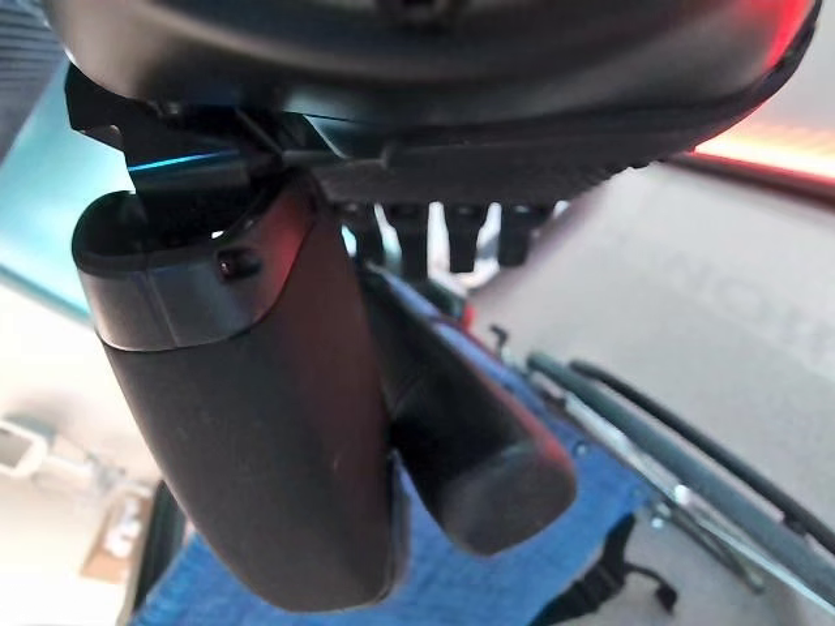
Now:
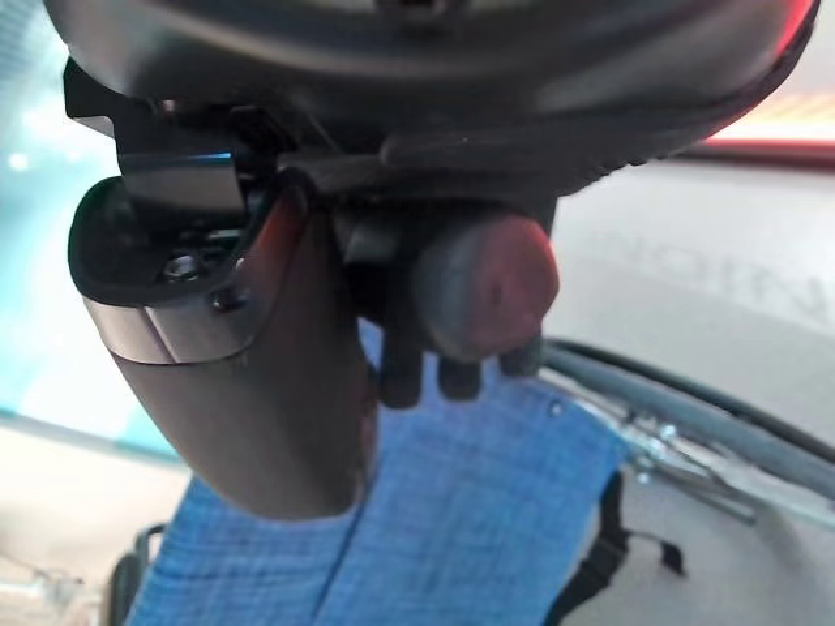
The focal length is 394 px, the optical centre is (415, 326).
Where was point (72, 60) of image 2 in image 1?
on the gripper
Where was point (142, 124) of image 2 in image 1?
on the gripper
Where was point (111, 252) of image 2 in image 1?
on the gripper
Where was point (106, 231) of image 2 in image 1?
on the gripper
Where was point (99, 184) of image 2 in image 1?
on the gripper
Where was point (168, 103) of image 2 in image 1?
on the gripper
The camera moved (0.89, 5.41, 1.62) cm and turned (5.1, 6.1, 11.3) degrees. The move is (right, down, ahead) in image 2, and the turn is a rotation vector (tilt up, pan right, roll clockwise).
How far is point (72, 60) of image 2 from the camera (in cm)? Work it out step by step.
Match in image 1: it moves with the camera, so can't triangulate
Depth by eye ≈ 5.3 cm
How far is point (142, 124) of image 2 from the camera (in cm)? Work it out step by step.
Match in image 1: it moves with the camera, so can't triangulate
Depth by eye ≈ 5.4 cm
